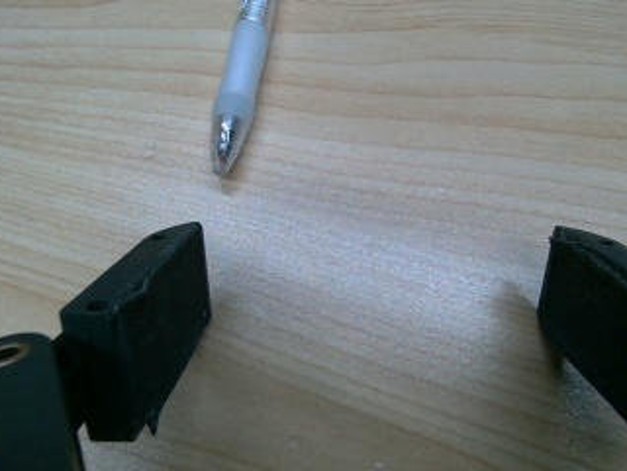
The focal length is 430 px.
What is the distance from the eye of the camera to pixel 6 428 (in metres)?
0.048

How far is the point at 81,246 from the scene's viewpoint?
0.112 m

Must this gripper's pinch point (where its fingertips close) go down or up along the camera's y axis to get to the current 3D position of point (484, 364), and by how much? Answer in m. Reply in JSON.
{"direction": "down", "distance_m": 0.022}

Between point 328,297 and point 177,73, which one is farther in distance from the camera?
point 177,73

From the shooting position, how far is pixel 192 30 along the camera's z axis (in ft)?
0.488

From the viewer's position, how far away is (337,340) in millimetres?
97

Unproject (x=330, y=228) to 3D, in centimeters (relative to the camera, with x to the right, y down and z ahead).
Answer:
(0.5, -0.2, 11.1)

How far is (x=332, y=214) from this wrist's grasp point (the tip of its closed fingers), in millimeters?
16

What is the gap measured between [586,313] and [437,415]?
3.7 cm

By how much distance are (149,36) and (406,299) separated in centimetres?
12.4

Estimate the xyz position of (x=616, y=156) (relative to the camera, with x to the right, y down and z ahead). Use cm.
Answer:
(8.8, -2.3, 11.7)

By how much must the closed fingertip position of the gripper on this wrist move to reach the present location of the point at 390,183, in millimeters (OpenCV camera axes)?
(6, -21, 5)

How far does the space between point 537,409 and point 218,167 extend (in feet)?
0.315

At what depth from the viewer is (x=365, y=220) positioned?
0.365 ft

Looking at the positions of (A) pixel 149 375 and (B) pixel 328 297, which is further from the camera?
(B) pixel 328 297

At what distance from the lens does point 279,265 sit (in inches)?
4.20

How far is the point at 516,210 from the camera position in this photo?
0.363 feet

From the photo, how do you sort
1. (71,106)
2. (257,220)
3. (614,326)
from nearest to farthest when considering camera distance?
(614,326) < (257,220) < (71,106)

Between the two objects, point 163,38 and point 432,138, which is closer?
point 432,138

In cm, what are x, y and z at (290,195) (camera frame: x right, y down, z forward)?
(-0.6, -1.1, 11.6)

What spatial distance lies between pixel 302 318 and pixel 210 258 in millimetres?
28

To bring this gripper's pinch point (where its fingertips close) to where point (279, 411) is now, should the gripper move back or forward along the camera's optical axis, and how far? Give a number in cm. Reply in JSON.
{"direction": "back", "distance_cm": 2.0}

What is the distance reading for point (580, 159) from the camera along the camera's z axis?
11.7cm

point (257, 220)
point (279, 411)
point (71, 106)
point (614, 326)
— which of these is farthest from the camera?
point (71, 106)

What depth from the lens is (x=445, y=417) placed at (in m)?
0.089

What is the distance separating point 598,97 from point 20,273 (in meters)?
0.171

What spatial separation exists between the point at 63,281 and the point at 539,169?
12.9cm
